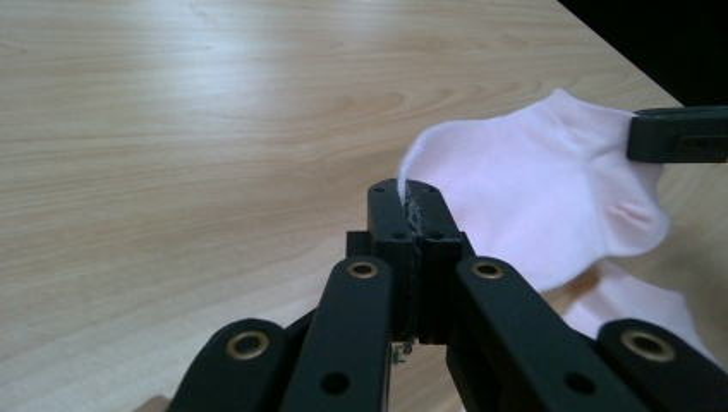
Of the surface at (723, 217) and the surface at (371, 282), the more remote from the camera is the surface at (723, 217).
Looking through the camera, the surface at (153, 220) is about 159mm away.
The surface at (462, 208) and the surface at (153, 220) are 134mm apart.
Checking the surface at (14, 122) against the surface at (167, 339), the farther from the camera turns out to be the surface at (14, 122).
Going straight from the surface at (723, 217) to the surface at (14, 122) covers 485mm.
